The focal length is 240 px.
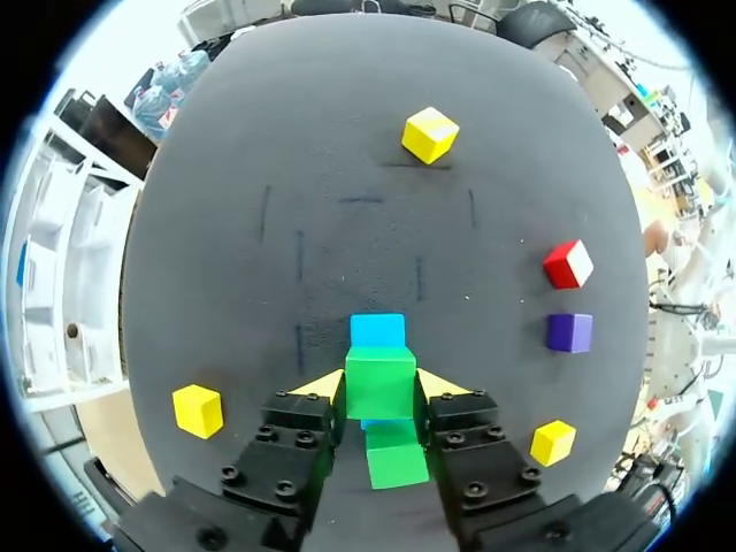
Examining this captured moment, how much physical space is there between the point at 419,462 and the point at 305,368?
0.098 m

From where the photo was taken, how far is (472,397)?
2.85 inches

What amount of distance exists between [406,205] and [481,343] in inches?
4.60

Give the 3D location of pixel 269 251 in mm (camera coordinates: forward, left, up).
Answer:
(163, 80, 22)

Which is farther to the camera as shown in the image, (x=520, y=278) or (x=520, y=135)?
(x=520, y=135)

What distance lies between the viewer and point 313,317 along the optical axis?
0.159 meters

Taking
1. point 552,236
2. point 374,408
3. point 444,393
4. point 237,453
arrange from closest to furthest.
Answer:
point 444,393 → point 374,408 → point 237,453 → point 552,236

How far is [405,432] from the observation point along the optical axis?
109 millimetres

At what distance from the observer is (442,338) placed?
0.163 metres

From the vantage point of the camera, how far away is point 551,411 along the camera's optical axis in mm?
161

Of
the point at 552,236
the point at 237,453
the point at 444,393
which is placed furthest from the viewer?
the point at 552,236

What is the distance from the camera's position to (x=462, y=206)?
0.579 ft

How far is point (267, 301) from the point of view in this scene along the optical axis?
15.8 centimetres

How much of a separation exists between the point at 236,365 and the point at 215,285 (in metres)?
0.063

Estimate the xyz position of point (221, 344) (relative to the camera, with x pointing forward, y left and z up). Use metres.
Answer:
(0.151, 0.120, -0.048)

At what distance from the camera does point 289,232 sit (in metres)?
0.165

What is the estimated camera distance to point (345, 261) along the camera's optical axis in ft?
0.543

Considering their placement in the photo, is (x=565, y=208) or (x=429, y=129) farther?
(x=565, y=208)

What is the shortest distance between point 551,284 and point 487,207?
0.090 m

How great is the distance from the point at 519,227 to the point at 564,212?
0.238 ft

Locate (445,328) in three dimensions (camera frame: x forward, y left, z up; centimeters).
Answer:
(16.4, -4.7, -3.3)

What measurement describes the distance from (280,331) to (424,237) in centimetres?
12.3
